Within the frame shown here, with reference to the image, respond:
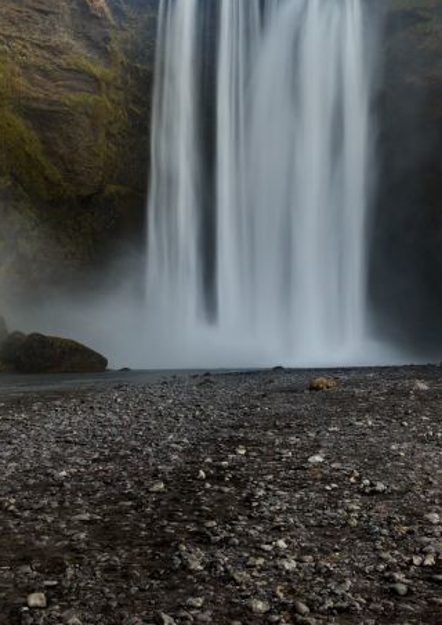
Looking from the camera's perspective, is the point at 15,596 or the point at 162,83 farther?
the point at 162,83

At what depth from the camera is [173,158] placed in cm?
5747

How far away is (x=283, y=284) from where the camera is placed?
52.4 meters

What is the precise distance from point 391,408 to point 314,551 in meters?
9.47

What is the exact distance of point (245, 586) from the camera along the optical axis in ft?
20.4

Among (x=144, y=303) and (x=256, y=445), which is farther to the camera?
(x=144, y=303)

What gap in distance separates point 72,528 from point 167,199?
50506 mm

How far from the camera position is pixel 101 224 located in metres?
58.3

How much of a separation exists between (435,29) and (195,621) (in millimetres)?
48944

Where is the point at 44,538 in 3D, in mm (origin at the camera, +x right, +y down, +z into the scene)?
(-1914, 2459, 7913)

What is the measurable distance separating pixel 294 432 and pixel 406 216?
134 feet

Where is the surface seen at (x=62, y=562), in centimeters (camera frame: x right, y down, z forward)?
(-155, 244, 712)

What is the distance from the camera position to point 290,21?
53.2 meters

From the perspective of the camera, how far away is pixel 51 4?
57788 millimetres

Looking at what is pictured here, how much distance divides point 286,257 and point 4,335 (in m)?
20.9

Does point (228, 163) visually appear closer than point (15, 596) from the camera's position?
No

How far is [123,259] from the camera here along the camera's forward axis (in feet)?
192

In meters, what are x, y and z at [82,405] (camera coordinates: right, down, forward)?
(-4.06, 2.72, 21.09)

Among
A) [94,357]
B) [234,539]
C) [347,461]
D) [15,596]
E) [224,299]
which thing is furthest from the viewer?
[224,299]

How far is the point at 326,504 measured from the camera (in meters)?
8.45

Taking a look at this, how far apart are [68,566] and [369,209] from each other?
46997 mm

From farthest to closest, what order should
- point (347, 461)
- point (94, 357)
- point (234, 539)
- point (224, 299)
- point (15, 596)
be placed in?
point (224, 299) → point (94, 357) → point (347, 461) → point (234, 539) → point (15, 596)

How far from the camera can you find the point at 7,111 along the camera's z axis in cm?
5419
